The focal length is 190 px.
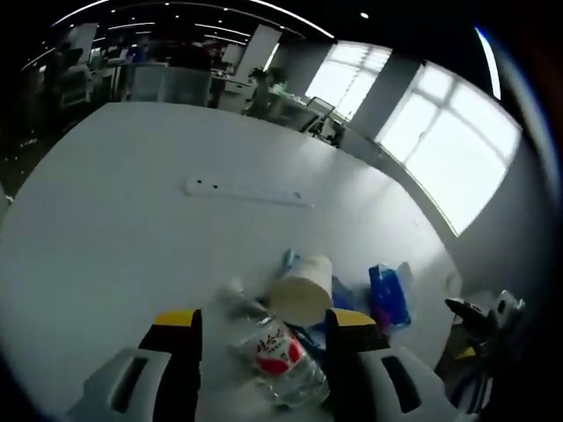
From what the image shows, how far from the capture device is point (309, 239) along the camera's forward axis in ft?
1.11

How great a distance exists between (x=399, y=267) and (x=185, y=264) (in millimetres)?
368

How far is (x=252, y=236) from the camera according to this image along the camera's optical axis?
298 mm

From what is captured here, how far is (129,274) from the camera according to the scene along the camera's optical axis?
0.594 feet

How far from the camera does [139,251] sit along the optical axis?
0.21 m

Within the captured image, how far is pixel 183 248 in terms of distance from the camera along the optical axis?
23.9cm

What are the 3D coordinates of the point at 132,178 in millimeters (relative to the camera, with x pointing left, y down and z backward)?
(274, -84, -278)

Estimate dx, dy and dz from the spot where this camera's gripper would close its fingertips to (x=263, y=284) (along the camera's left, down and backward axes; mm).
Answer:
(11, 35, -123)

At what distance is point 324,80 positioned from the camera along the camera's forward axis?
285.9 centimetres

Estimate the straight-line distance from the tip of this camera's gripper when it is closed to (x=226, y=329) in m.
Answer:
0.11

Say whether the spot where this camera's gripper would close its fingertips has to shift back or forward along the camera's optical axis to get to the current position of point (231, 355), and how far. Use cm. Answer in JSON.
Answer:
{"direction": "forward", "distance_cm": 4.6}

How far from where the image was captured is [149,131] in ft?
1.32

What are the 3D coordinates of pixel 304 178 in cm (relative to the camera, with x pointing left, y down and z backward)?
(-8.4, -11.9, -48.7)

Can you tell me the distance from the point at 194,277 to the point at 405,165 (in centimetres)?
241.6

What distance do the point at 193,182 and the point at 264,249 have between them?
0.19 meters

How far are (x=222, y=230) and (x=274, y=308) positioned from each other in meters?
0.15

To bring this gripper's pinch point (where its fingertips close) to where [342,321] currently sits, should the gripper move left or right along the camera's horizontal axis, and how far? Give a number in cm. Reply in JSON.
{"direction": "right", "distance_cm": 3.8}

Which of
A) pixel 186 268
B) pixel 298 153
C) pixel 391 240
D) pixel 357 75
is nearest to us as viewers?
pixel 186 268

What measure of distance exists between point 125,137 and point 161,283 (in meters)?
0.44

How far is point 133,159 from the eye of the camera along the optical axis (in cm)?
31.0

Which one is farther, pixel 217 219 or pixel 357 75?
pixel 357 75

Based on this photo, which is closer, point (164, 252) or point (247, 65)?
point (164, 252)

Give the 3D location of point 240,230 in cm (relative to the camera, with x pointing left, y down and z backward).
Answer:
(5.3, 1.3, -29.6)

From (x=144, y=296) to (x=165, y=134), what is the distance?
43.9 cm

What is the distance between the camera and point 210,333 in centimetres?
18.0

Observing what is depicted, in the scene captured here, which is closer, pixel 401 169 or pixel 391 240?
pixel 391 240

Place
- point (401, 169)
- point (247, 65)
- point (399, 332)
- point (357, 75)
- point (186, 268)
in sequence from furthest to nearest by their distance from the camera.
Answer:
point (247, 65) > point (357, 75) > point (401, 169) > point (399, 332) > point (186, 268)
